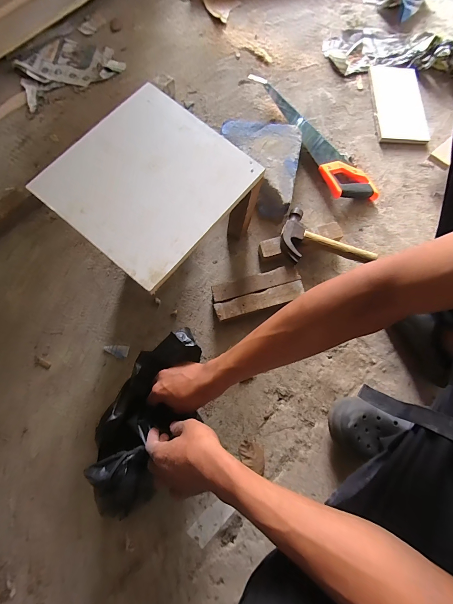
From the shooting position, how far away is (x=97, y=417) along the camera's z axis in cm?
55.3

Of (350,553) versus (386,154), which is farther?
(386,154)

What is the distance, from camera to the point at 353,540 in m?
0.25

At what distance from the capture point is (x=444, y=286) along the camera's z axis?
0.742 feet

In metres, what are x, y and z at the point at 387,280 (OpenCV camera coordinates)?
(0.151, -0.020, 0.255)

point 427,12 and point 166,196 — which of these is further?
point 427,12

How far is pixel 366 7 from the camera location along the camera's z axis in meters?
0.92

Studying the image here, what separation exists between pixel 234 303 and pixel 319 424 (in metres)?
0.30

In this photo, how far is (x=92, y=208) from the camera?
1.450ft

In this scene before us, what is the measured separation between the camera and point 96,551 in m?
0.48

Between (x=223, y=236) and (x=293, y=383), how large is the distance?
0.38 metres

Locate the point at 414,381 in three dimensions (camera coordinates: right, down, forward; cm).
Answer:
(40.0, 17.0, 58.0)

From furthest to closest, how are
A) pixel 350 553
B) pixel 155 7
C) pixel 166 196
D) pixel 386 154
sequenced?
pixel 155 7 > pixel 386 154 > pixel 166 196 > pixel 350 553

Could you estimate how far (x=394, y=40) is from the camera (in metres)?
0.88

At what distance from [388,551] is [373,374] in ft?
1.30

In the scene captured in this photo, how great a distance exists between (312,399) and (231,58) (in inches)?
39.40

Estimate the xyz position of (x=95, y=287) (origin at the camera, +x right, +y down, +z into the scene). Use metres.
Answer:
(-0.303, -0.034, 0.628)

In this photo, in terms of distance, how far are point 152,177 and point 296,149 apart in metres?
0.39

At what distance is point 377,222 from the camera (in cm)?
70.0

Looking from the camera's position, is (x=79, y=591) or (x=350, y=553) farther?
(x=79, y=591)

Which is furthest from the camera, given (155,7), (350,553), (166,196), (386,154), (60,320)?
(155,7)

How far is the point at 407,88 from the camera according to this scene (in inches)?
33.05

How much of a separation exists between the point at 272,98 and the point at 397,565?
3.168 ft
